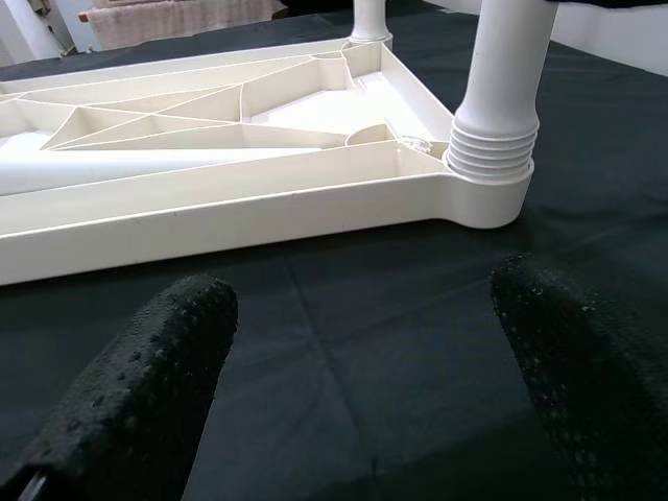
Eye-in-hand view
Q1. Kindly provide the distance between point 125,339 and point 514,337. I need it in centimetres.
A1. 7.6

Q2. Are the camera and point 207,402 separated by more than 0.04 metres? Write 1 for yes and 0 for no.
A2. 1

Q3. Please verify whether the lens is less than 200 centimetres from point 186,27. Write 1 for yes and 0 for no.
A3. 1

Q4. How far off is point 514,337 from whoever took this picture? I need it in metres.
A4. 0.092

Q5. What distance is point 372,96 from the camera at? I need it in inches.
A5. 17.0

